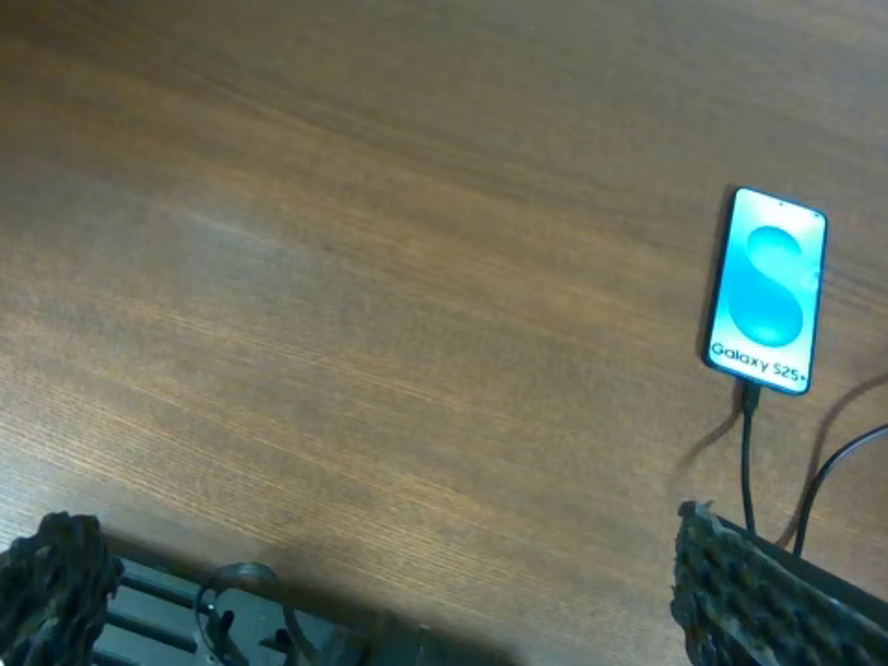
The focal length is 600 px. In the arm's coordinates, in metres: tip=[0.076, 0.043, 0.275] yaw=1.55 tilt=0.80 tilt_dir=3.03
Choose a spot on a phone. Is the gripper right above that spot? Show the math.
Phone: pixel (763, 315)
Spot straight below the gripper: (350, 546)
Gap right in the picture ≈ 0.294 m
Gap up in the picture ≈ 0.160 m
Picture right, in the arm's axes = (cos(yaw), sin(yaw)) = (cos(1.55), sin(1.55)) = (0.021, 1.000)
Picture up, in the arm's axes = (-sin(yaw), cos(yaw)) = (-1.000, 0.021)
Move = gap right · picture right + gap up · picture up = 0.294 · (0.021, 1.000) + 0.160 · (-1.000, 0.021) = (-0.154, 0.297) m
Goal = tip + move = (0.076, 0.043) + (-0.154, 0.297) = (-0.078, 0.340) m
Distance to move = √((-0.154)² + 0.297²) = 0.335 m
Lined up (within 0.02 m)? 0.335 ≥ 0.02, so no
